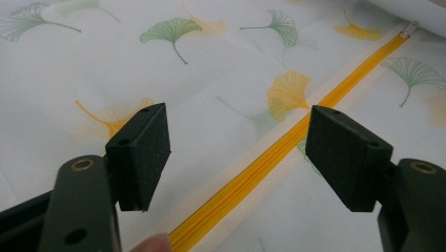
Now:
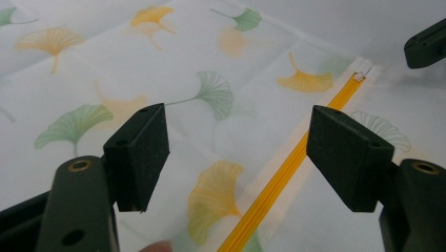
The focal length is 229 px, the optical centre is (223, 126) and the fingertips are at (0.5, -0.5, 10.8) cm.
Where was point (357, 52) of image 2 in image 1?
[404, 16]
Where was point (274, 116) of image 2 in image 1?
[331, 51]
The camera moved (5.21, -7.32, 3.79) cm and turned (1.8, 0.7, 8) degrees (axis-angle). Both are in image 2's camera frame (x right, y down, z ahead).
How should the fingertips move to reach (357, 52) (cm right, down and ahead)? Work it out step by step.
Same point in image 1: (404, 16)
Lens distortion: small
Corrected for the turn = (404, 16) rotated by (-1.8, -0.7, -8) degrees = (381, 2)
Shift in y = 2 − 52 = -50 px
Pixels from centre = 2 − 126 = -124 px
Depth = (focal length × move down − pixels from centre × move ahead) / shift = (229 × (-7.32) − (-124) × 3.79) / (-50) = (-1676.28 − (-469.96)) / (-50) = -1206.32 / (-50) = 24.1 cm
Right of the camera ≈ 14.2 cm
Down from the camera ≈ -7.9 cm
From the fingertips = (right, down, depth) − fingertips = (14.2, -7.9, 24.1) − (0.5, -0.5, 10.8) = (13.7, -7.4, 13.3) cm
Between the fingers? no
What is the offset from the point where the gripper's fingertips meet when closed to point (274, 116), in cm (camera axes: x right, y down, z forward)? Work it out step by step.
Same point in image 1: (331, 51)
Lens distortion: small
Corrected for the turn = (331, 51) rotated by (-1.8, -0.7, -8) degrees = (316, 45)
Shift in y = 45 − 116 = -71 px
Pixels from centre = 45 − 126 = -81 px
Depth = (focal length × move down − pixels from centre × move ahead) / shift = (229 × (-7.32) − (-81) × 3.79) / (-71) = (-1676.28 − (-306.99)) / (-71) = -1369.29 / (-71) = 19.3 cm
Right of the camera = (x − centre x) × depth / focal length = (274 − 223) × 19.3 / 229 = 4.3 cm
Down from the camera = (y − centre y) × depth / focal length = (116 − 126) × 19.3 / 229 = -0.8 cm
From the fingertips = (right, down, depth) − fingertips = (4.3, -0.8, 19.3) − (0.5, -0.5, 10.8) = (3.8, -0.3, 8.5) cm
Between the fingers? no
